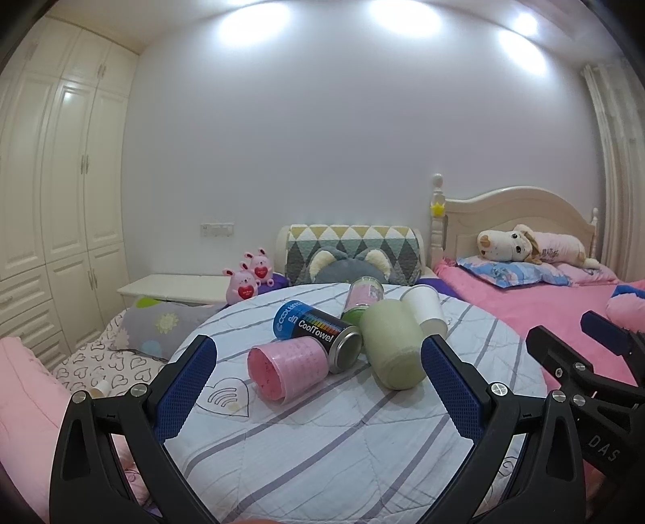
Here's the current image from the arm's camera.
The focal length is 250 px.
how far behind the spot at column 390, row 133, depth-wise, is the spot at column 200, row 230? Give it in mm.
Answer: 276 millimetres, approximately.
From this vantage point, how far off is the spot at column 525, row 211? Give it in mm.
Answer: It's about 1119 millimetres away.
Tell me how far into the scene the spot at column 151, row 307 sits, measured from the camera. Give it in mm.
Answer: Somewhere near 1042 millimetres.
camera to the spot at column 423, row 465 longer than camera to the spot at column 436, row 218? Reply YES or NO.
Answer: NO
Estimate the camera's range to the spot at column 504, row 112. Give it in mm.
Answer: Around 1018 millimetres.
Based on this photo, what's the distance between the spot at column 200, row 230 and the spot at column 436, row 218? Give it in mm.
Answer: It's about 1416 millimetres.
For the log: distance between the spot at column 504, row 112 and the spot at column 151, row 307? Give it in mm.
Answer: Just about 2351 millimetres.
